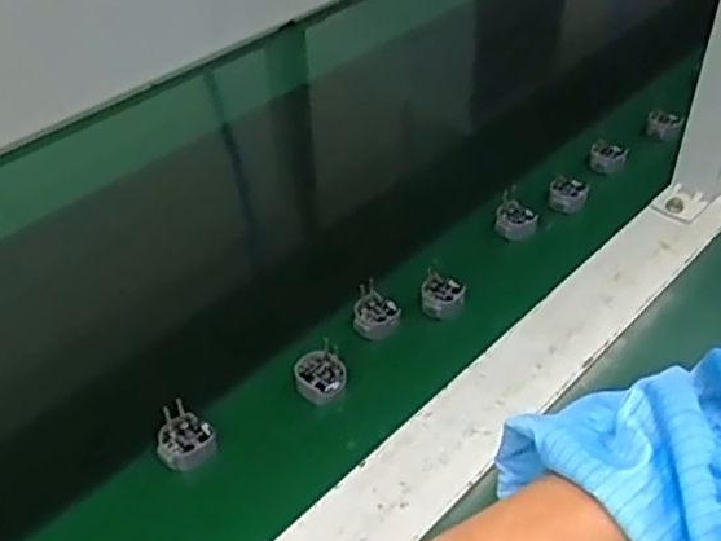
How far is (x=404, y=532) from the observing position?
0.408 metres

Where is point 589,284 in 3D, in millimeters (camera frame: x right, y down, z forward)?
(140, 8, 523)

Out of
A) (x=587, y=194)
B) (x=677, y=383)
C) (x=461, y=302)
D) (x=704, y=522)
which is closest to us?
(x=704, y=522)

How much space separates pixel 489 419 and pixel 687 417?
0.143 meters

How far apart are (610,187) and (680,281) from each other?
0.357 ft

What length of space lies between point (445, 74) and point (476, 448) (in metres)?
0.851

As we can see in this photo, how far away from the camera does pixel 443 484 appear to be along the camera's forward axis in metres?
0.427

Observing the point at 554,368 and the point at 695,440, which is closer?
the point at 695,440

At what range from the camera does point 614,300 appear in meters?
0.518

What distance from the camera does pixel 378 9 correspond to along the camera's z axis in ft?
3.805

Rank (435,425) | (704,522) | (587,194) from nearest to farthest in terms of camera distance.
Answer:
(704,522) → (435,425) → (587,194)

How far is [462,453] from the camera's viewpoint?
1.443 feet

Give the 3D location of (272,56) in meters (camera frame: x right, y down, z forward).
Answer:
(-0.087, -0.211, 0.849)

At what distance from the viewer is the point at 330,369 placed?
0.483 meters

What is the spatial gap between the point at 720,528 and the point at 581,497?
0.047 metres

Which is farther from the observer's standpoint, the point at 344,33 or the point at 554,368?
the point at 344,33

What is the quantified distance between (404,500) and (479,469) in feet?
0.137

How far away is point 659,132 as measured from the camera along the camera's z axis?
2.142 ft

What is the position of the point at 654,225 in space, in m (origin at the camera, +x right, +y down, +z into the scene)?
(0.192, -0.029, 0.559)

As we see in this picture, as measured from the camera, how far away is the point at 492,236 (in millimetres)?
585

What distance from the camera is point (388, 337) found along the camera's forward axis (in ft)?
1.683

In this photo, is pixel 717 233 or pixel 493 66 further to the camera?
pixel 493 66

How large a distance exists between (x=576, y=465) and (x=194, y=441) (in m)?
0.211
